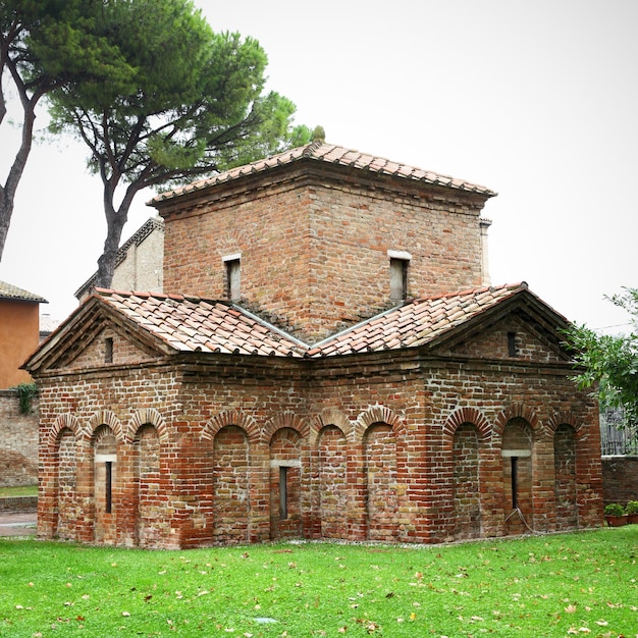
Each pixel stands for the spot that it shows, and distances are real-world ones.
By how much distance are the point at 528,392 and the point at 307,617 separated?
7.77 m

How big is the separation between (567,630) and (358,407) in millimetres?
7076

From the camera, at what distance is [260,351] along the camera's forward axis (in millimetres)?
15383

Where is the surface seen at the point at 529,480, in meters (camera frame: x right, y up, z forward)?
(3.59, -2.76, 15.91)

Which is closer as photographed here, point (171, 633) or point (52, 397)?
point (171, 633)

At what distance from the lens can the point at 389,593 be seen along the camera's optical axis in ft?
33.0

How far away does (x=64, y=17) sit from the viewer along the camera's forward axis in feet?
78.0

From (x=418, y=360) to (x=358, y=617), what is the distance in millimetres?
5799

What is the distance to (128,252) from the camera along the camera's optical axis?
3656 cm

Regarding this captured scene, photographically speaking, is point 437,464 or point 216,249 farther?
point 216,249

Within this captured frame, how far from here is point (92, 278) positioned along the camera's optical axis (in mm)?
38750

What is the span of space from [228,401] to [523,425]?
504 centimetres

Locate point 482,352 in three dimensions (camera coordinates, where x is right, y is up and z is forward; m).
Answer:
(2.67, -0.54, 15.23)

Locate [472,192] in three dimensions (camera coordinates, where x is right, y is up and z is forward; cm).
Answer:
(313, 259, 1903)

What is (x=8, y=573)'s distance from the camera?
11641 millimetres

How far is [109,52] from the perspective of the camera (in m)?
24.2

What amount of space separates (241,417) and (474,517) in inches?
161

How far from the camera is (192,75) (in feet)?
83.5

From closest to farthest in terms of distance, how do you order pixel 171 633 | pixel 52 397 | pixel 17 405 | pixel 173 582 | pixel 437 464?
pixel 171 633 < pixel 173 582 < pixel 437 464 < pixel 52 397 < pixel 17 405

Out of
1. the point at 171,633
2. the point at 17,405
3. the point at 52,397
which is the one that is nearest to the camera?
the point at 171,633

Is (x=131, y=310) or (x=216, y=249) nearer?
(x=131, y=310)

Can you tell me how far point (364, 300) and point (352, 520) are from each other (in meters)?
4.24

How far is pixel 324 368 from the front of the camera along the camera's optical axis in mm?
15844
